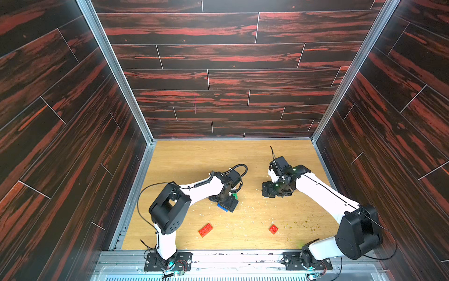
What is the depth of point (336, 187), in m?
1.03
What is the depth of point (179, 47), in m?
0.78
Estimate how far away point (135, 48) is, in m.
0.80
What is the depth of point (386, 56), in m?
0.70
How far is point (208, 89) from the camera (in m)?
0.95
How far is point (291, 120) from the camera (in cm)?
113.1
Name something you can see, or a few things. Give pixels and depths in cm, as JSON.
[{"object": "red lego brick", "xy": [206, 229], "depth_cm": 82.9}, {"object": "red small lego brick", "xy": [273, 229], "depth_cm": 82.6}]
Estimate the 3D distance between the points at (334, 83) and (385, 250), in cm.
82.4
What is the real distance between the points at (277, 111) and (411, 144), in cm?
61.3
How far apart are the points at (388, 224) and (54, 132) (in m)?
1.28
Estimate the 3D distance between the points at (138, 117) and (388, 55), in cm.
127.1
